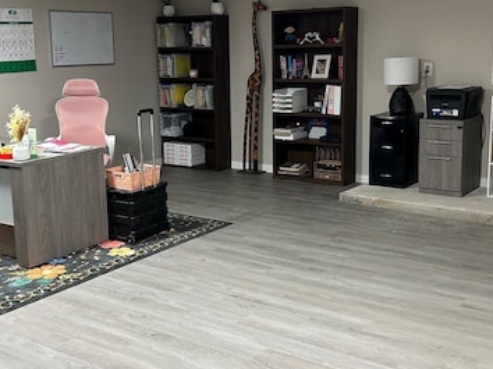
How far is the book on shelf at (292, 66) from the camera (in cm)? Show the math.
Edges: (278, 66), (309, 66)
True span ≈ 33.2 cm
Apparent span = 309 − 278 = 31 px
Focal length ≈ 650 px
Depth = focal length × true span / apparent span = 650 × 33.2 / 31 = 696.1 cm
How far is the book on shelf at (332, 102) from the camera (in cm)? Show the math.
Edges: (333, 84), (330, 115)
True span ≈ 32.0 cm
Apparent span = √((333 − 330)² + (115 − 84)²) = 31 px
Depth = focal length × true span / apparent span = 650 × 32.0 / 31 = 671.0 cm
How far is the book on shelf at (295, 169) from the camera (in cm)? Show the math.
Edges: (277, 169), (311, 169)
True span ≈ 37.2 cm
Apparent span = 311 − 277 = 34 px
Depth = focal length × true span / apparent span = 650 × 37.2 / 34 = 711.2 cm
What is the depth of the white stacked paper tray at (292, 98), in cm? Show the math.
Edges: (271, 100), (307, 100)
True span ≈ 38.6 cm
Apparent span = 307 − 271 = 36 px
Depth = focal length × true span / apparent span = 650 × 38.6 / 36 = 696.9 cm
